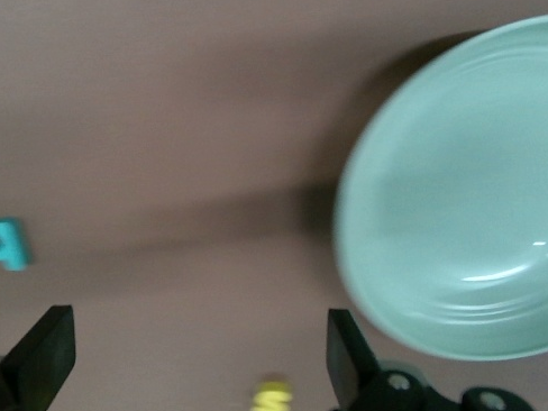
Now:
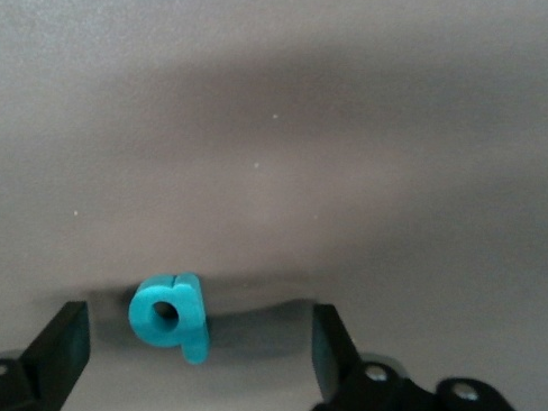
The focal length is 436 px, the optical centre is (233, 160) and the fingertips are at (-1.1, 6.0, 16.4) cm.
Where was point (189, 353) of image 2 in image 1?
[8, 264]
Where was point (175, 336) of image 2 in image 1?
out of view
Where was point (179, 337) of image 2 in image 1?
[1, 254]
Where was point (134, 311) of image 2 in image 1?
out of view
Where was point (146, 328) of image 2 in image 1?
out of view
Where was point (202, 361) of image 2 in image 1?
[21, 269]
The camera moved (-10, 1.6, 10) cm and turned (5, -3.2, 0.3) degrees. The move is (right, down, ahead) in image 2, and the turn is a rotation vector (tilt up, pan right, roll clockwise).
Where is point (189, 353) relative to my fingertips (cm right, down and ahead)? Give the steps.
In image 1: (8, 264)
Lens distortion: small
With the camera's turn undone = (8, 264) rotated by (-5, 3.2, -0.3) degrees = (34, 303)
Shift in x = 34 - 189 = -155 px
Pixels from centre = 34 - 233 = -199 px
Depth = (focal length * move right - pixels from centre * move ahead) / shift = (436 * (-10) - (-199) * 10) / (-155) = (-4360 - (-1990)) / (-155) = -2370 / (-155) = 15.3 cm
Right of the camera = (x - centre x) * depth / focal length = (189 - 233) * 15.3 / 436 = -1.5 cm
Down from the camera = (y - centre y) * depth / focal length = (353 - 160) * 15.3 / 436 = 6.8 cm
Offset = (right, down, depth) - fingertips = (-1.5, 6.8, 15.3) - (-1.1, 6.0, 16.4) = (-0.4, 0.8, -1.1) cm
Between the fingers? yes
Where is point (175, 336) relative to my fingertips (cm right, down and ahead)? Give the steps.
In image 1: out of view, so can't triangulate
Depth: about 14.6 cm
Right of the camera = (x - centre x) * depth / focal length = (175 - 233) * 14.6 / 436 = -1.9 cm
Down from the camera = (y - centre y) * depth / focal length = (336 - 160) * 14.6 / 436 = 5.9 cm
Offset = (right, down, depth) - fingertips = (-1.9, 5.9, 14.6) - (-1.1, 6.0, 16.4) = (-0.8, -0.1, -1.8) cm
Between the fingers? yes
